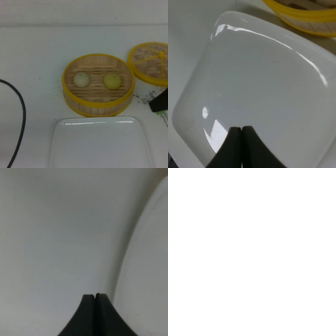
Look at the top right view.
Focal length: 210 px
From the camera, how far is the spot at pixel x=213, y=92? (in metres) about 0.369 m
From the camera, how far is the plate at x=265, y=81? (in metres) about 0.320 m
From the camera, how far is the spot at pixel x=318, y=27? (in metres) about 0.264 m
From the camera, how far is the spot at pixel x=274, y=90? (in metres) about 0.312 m
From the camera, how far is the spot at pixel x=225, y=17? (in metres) about 0.355 m
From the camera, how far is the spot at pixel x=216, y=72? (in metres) about 0.369 m
